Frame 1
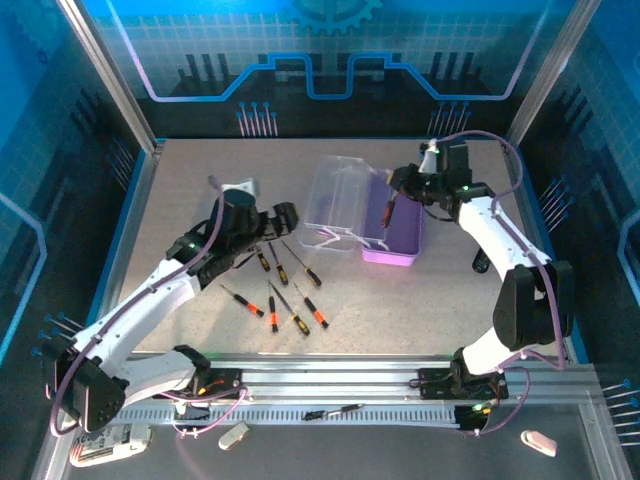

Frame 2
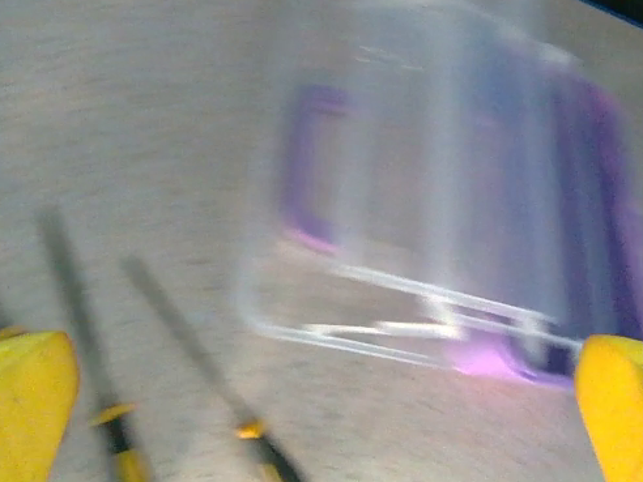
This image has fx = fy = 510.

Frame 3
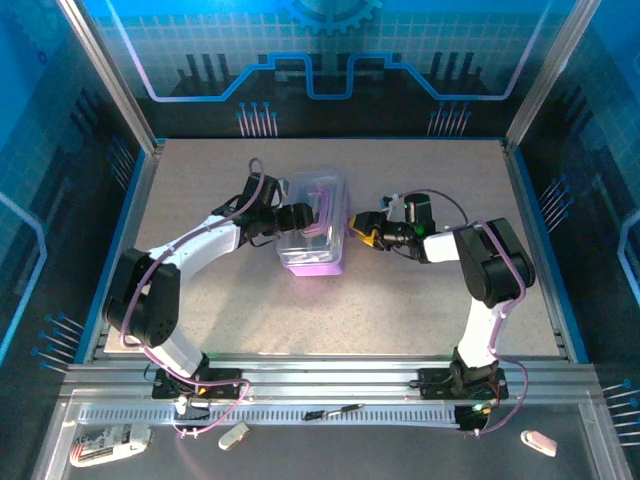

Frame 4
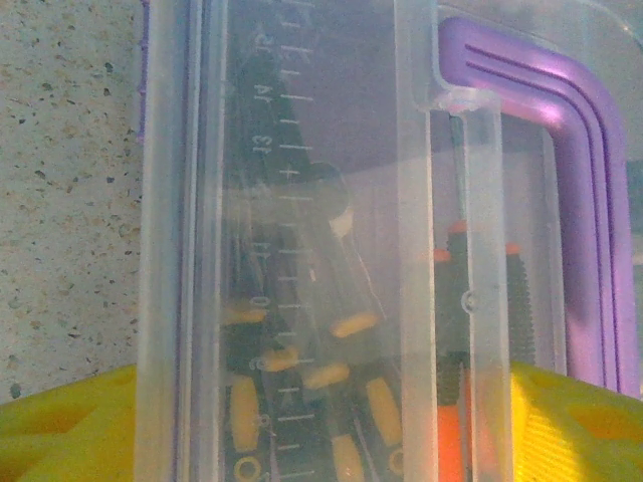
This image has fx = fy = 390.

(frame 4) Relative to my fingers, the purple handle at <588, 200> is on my right.
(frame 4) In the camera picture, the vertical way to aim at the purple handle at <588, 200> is up.
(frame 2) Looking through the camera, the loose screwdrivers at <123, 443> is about 25.4 cm away.
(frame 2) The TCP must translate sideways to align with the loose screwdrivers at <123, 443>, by 10.1 cm left.
